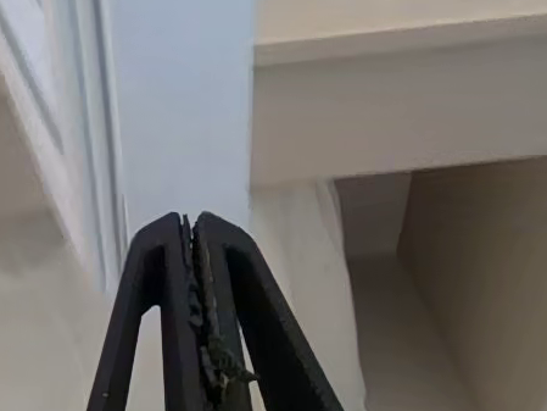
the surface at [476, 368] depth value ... 34.1 inches
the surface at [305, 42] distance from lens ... 18.2 inches
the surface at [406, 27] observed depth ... 18.6 inches
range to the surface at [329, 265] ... 29.3 inches
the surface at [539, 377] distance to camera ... 29.7 inches
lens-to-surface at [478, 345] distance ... 34.0 inches
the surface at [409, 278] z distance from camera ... 40.0 inches
